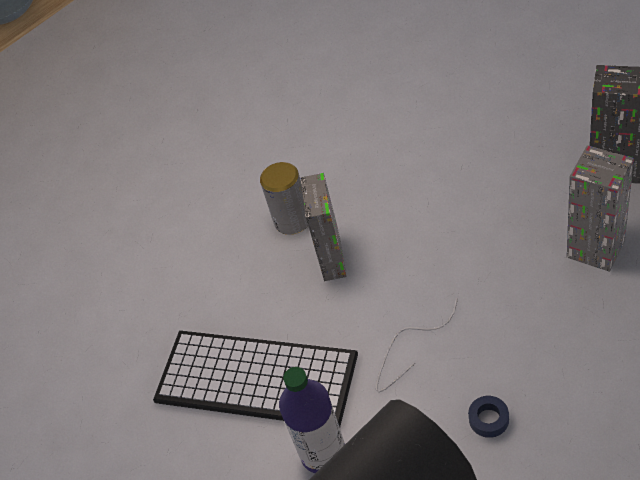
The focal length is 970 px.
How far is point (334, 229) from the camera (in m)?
1.519
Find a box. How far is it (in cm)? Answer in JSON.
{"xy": [598, 207], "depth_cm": 142.9}
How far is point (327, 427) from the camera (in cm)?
131.6
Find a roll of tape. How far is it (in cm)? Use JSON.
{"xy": [488, 427], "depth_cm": 138.1}
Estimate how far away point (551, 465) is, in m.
1.350
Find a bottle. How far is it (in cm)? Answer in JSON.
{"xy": [310, 419], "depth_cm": 128.3}
